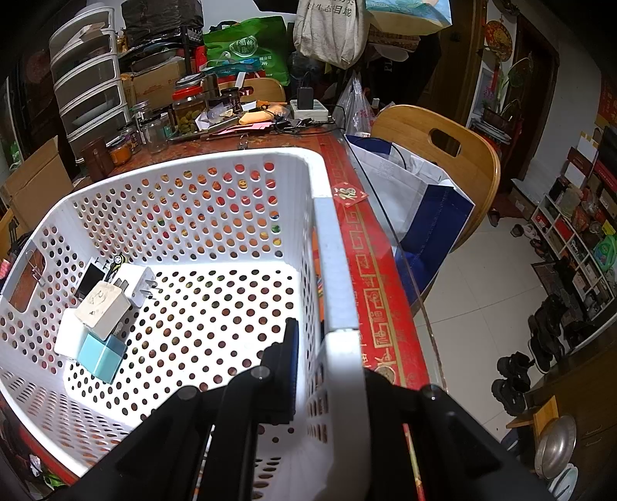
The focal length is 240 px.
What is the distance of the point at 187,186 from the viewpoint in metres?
0.21

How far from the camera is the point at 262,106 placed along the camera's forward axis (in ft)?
1.98

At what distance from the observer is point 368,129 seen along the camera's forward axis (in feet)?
2.61

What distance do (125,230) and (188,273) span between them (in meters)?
0.10

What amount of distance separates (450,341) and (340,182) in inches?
42.65

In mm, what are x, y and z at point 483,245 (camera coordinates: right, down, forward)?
(1402, -149, 1498)

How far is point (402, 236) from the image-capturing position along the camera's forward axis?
547 mm

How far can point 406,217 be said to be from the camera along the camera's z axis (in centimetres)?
51.2

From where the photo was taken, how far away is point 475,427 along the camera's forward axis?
0.05 m

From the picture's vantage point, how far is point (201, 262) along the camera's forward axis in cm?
27.7

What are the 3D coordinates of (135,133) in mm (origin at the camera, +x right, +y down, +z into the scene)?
(-567, -434, 542)

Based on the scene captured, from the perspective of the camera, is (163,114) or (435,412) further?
(163,114)

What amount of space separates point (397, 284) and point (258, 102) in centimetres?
70.6

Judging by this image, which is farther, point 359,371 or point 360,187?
point 360,187

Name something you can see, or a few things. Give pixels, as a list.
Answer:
- bag [432, 181]

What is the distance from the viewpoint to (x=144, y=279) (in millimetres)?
245

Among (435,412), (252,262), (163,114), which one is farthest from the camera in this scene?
(163,114)

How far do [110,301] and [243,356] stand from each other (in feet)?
0.50
